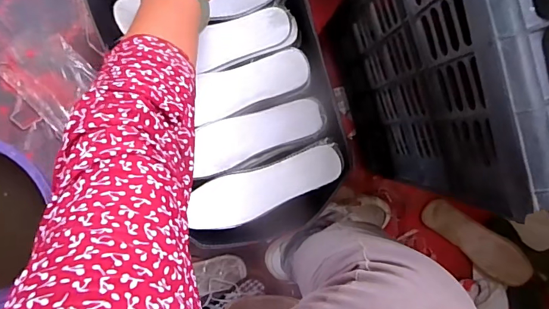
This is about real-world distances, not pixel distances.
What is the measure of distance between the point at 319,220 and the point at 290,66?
28.1 centimetres

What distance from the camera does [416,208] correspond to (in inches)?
30.40

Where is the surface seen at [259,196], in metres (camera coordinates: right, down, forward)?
(-0.023, 0.062, 0.591)

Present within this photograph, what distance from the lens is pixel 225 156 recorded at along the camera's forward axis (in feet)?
1.929

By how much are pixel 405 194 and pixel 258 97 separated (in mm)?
351

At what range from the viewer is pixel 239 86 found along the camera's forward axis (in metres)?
0.602

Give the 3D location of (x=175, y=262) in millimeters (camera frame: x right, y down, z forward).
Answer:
(-61, 67, 244)

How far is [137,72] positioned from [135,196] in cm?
12.4

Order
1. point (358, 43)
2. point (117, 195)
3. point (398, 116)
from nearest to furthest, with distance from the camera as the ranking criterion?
point (117, 195) < point (398, 116) < point (358, 43)

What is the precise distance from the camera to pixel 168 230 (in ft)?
0.834

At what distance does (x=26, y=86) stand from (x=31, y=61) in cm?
4.5

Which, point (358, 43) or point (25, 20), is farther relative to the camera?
point (25, 20)

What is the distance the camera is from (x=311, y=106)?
0.590 m

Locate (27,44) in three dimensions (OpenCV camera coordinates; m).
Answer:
(-0.430, -0.190, 0.716)

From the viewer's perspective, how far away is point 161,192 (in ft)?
0.891

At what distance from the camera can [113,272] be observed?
0.207 meters

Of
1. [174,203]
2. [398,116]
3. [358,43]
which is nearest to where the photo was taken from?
[174,203]

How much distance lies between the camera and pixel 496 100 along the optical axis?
30.8 centimetres

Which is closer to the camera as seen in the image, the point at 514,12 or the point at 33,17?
the point at 514,12

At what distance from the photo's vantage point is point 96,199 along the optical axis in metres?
0.247

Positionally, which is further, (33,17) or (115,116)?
(33,17)

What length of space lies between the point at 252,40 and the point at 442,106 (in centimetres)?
29.6

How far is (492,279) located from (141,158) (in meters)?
0.746
